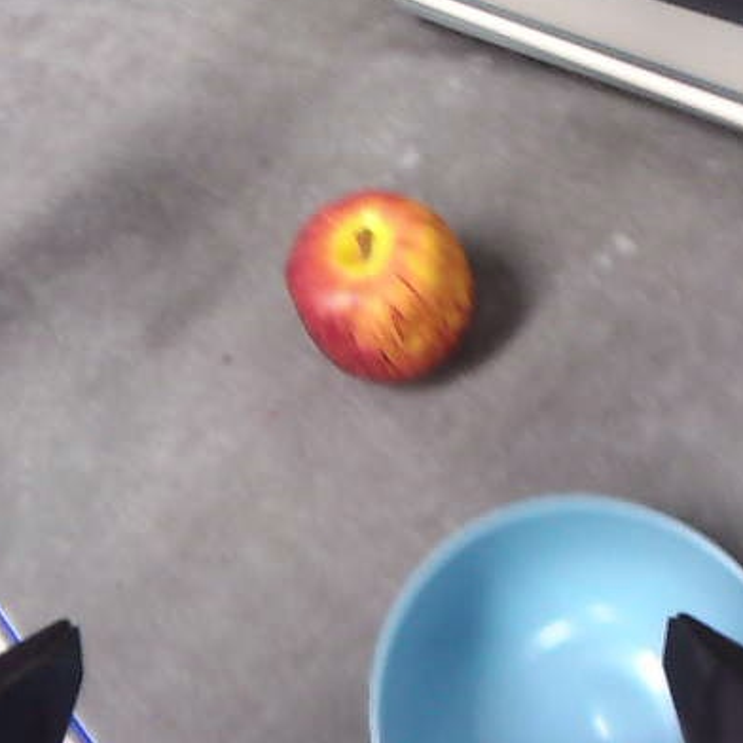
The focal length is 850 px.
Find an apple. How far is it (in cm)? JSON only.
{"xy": [378, 266], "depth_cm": 32.6}
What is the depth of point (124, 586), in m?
0.372
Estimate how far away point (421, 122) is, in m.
0.439
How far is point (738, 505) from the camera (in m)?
0.305
